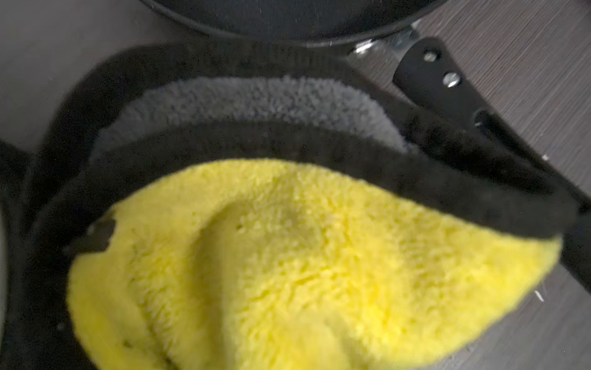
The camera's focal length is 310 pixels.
measured distance the surface at x=584, y=322 to the surface at x=558, y=30: 9.5 inches
3D distance between the surface at x=323, y=333 and the surface at x=332, y=270: 0.5 inches
closer one (the surface at x=558, y=30, the surface at x=234, y=362): the surface at x=234, y=362
depth to the surface at x=521, y=1: 13.0 inches
measured depth of the surface at x=584, y=322: 10.3 inches
estimated depth of the surface at x=332, y=270: 2.4 inches
the surface at x=501, y=336 distance to camera: 9.9 inches
